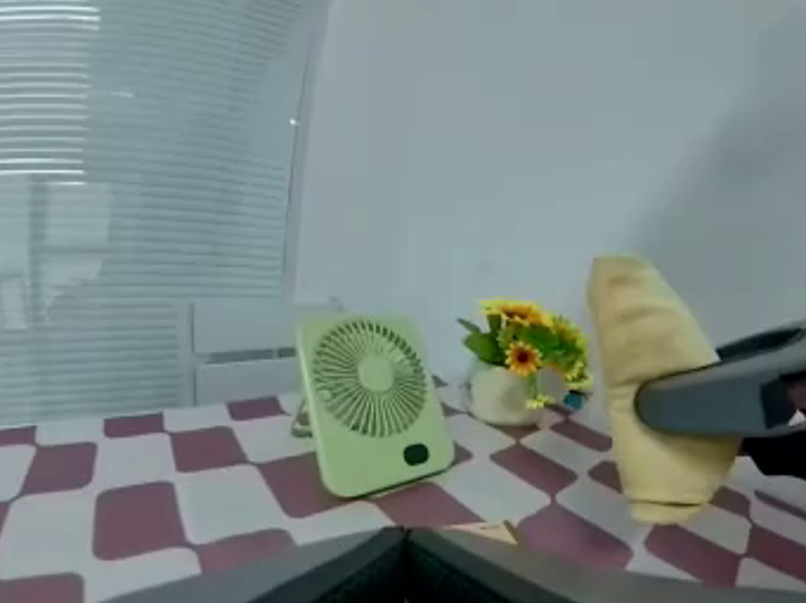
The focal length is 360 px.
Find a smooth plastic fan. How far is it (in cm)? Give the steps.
Location: (372, 398)
Opposite edges: (352, 314), (392, 487)
Size in the image = √((392 − 352)² + (487 − 314)²) = 178 px
True size ≈ 15.8 cm
Distance from the camera = focal length × true size / size in the image = 360 × 15.8 / 178 = 32.0 cm
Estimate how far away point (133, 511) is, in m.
0.211
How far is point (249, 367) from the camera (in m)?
0.718
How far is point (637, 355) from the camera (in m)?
0.164
